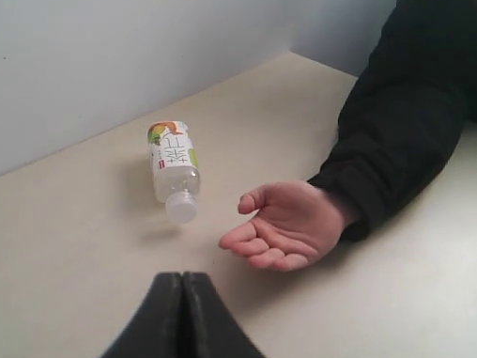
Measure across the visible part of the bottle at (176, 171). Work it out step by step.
Physical size ≈ 5.8 cm
Edge pixels: (152, 175), (197, 169)
Size in the image = √((197 - 152)² + (175 - 169)²) = 45 px
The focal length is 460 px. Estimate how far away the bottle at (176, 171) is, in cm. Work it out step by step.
Distance = focal length · physical size / size in the image = 460 · 5.8 / 45 = 59.3 cm
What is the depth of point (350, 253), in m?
0.562
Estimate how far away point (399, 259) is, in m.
0.554
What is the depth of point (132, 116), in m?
0.797
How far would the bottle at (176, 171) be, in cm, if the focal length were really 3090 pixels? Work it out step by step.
Distance = focal length · physical size / size in the image = 3090 · 5.8 / 45 = 398.3 cm
